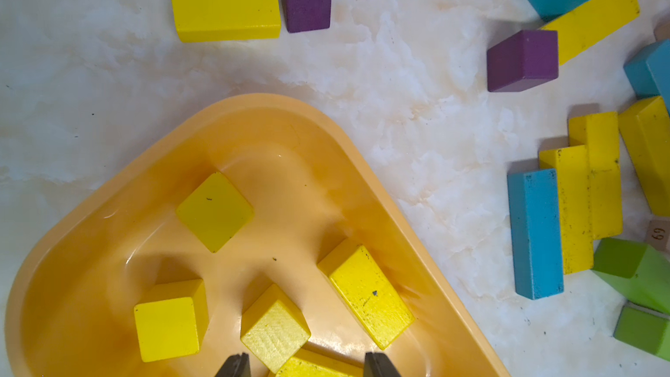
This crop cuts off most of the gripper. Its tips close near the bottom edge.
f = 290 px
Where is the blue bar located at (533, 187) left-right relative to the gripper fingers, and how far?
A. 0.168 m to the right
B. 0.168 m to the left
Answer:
A
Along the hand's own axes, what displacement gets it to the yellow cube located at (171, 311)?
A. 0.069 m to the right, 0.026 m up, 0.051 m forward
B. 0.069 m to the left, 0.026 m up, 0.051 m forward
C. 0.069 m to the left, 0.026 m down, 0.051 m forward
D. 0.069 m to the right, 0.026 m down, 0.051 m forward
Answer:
C
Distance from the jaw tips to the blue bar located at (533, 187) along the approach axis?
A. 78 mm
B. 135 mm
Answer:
B
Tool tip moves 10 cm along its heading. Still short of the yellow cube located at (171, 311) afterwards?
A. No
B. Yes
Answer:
A
